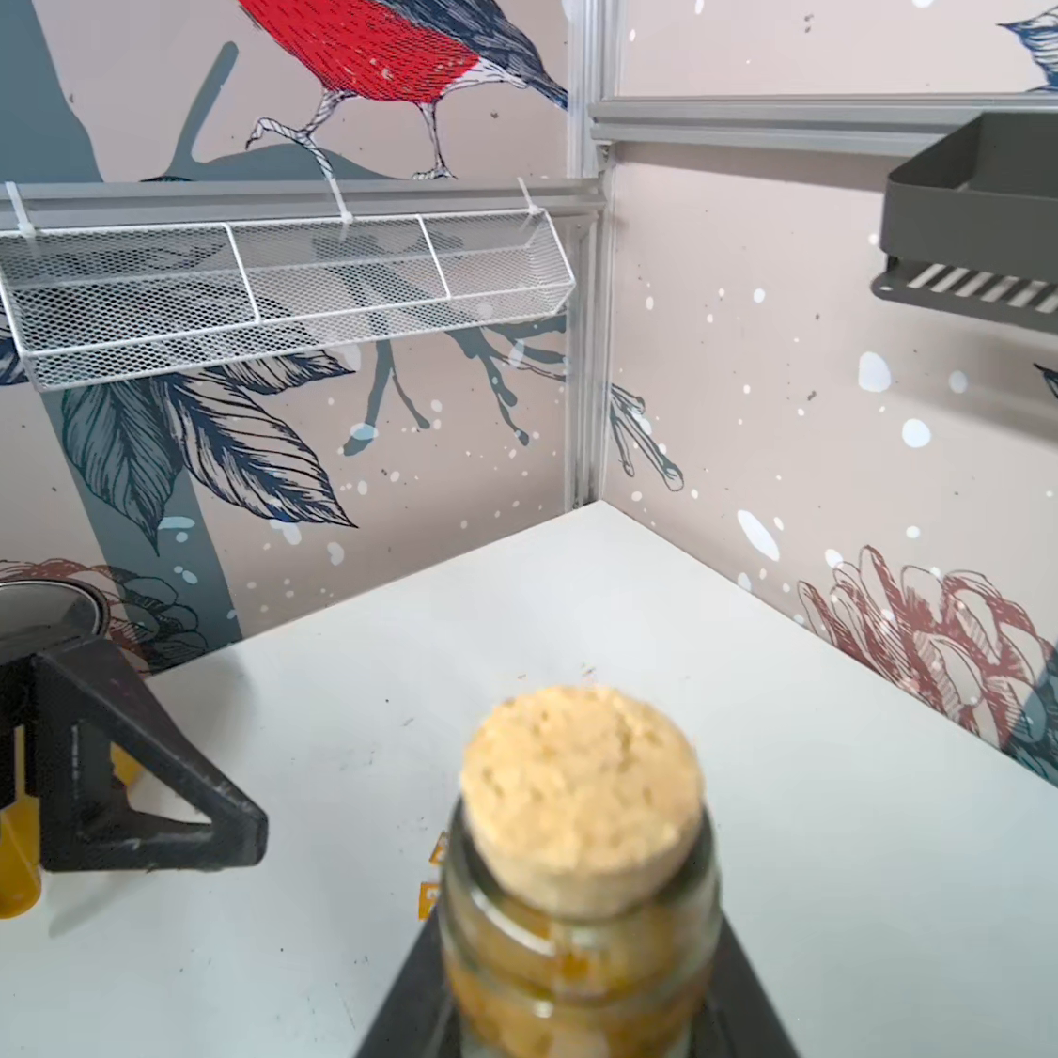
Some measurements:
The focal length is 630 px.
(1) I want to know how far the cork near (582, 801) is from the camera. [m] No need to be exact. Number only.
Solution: 0.06
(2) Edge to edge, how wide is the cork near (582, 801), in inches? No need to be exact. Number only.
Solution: 1
